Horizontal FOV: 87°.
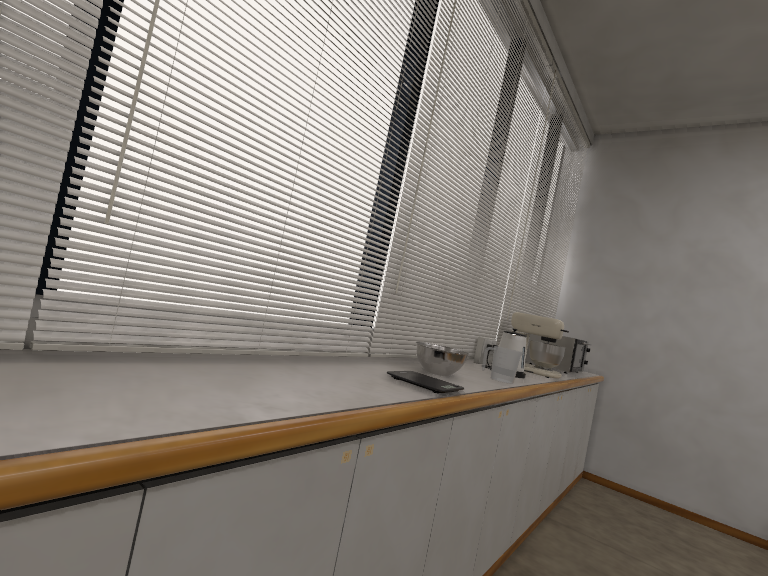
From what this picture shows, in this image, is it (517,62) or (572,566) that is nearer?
(572,566)

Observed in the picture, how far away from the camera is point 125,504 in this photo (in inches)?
20.99

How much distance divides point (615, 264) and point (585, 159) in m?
1.031

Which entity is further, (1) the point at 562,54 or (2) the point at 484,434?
(1) the point at 562,54

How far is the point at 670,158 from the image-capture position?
11.065 feet

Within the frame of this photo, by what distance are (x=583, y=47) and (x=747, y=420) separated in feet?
9.209

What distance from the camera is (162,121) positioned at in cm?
90.1

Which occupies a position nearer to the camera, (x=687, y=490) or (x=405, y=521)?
(x=405, y=521)

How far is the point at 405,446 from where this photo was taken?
1.074 metres

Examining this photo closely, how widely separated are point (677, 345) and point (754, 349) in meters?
0.444

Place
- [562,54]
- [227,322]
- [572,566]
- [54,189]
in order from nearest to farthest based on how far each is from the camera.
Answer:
[54,189]
[227,322]
[572,566]
[562,54]

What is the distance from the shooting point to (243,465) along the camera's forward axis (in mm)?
675

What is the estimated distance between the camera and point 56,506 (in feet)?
1.568

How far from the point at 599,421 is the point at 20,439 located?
3.784 m

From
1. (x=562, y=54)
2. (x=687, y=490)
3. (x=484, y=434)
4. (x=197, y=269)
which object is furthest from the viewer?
(x=687, y=490)

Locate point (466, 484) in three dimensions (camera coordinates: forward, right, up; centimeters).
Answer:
(144.2, 29.2, -69.5)

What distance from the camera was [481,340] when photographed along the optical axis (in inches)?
92.74

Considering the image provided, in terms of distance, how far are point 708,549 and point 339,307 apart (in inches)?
114.12

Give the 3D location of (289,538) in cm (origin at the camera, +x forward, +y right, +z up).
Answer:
(78.1, -18.1, -48.0)

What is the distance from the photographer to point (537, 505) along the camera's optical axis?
2317mm

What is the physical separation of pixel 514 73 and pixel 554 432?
7.084 ft

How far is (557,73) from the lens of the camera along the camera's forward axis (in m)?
2.794

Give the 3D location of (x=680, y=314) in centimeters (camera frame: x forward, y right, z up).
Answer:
(317.9, 231.2, -20.7)
